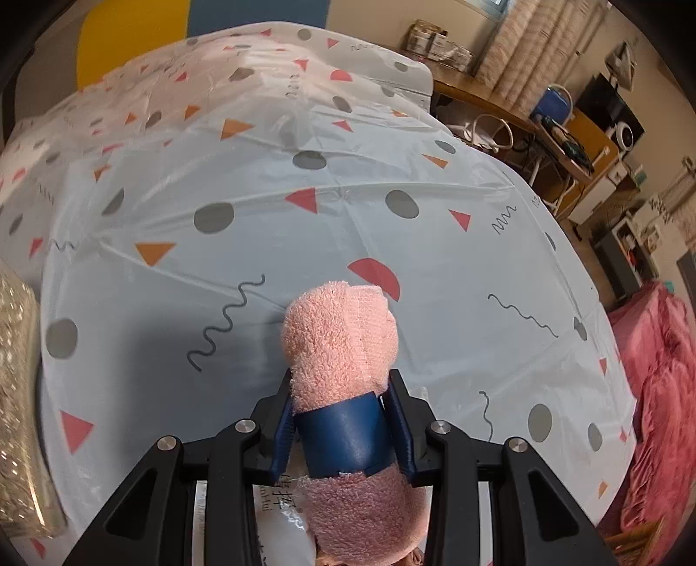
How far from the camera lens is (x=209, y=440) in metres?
0.07

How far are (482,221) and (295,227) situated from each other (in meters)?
0.18

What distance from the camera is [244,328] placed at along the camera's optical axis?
0.473 feet

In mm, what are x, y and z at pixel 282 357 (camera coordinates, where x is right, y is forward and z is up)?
(-32, 142, -29)

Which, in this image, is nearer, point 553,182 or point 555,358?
point 555,358

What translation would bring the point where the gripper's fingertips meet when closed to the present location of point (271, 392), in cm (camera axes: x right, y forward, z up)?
(-3.8, 0.3, -1.0)

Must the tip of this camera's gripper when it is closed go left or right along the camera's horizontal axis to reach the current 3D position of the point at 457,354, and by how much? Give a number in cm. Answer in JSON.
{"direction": "right", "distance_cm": 7.5}

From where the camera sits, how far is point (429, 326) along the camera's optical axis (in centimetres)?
16.9

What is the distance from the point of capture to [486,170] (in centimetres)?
28.4

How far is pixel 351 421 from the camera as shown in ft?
0.29

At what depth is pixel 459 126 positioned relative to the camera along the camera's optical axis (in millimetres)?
605

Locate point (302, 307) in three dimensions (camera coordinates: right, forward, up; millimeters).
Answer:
(-17, 117, -1)

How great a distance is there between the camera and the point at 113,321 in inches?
4.90

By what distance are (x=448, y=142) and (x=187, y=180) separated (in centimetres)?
32.9

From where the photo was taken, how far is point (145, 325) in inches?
5.12

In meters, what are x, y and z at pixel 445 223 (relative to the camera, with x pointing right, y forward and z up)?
(0.092, 0.218, 0.073)

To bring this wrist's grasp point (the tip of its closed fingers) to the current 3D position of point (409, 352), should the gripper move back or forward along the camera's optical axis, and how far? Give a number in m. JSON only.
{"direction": "forward", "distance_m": 0.028}

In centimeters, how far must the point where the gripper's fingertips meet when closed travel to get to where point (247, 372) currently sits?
5.2

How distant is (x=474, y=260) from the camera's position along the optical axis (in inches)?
8.10

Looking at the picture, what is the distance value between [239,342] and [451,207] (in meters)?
0.22

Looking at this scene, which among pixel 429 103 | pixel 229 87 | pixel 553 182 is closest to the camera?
pixel 229 87

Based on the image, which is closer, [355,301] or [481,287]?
[355,301]

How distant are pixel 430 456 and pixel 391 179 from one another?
0.23 metres

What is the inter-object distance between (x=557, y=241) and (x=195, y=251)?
407 mm

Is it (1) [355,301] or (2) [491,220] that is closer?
(1) [355,301]

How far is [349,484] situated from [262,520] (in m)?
0.07

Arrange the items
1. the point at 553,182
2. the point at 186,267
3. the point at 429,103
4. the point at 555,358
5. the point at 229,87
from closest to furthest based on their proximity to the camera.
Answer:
the point at 186,267, the point at 555,358, the point at 229,87, the point at 429,103, the point at 553,182
